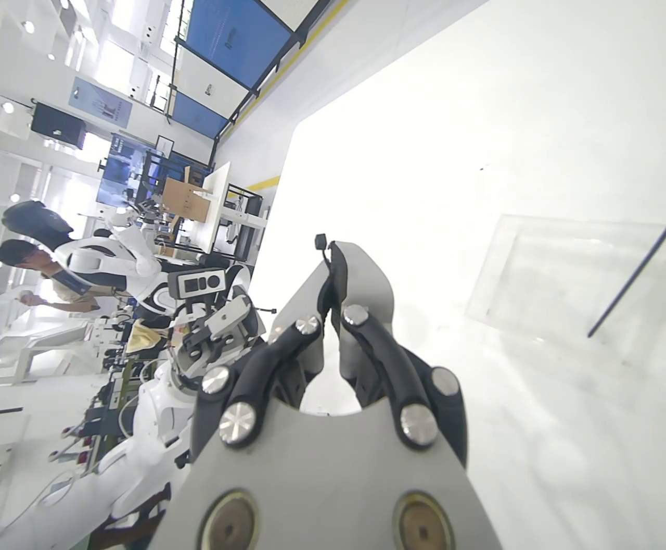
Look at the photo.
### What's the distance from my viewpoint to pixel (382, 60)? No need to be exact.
The depth is 1.45 m.

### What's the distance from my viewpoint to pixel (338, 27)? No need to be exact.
The depth is 1.91 m.

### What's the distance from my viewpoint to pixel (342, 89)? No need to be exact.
The depth is 1.72 m.

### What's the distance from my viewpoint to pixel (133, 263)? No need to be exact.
The depth is 1.46 m.

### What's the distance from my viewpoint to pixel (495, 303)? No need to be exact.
The depth is 0.22 m.

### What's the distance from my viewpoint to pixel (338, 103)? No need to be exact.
The depth is 0.52 m.

